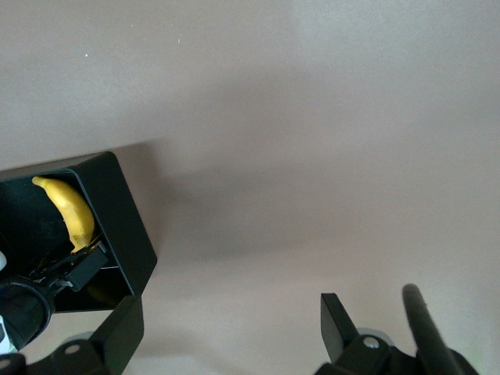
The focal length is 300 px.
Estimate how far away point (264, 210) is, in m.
0.478
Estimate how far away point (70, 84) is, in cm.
43.6
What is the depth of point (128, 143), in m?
0.462
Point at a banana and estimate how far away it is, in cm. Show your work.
Location: (75, 211)
Endpoints: (52, 179), (88, 244)
Span in the image = √((88 - 52)² + (244 - 179)²) = 74 px
Real span ≈ 11.6 cm
Distance = focal length · real span / span in the image = 300 · 11.6 / 74 = 47.0 cm
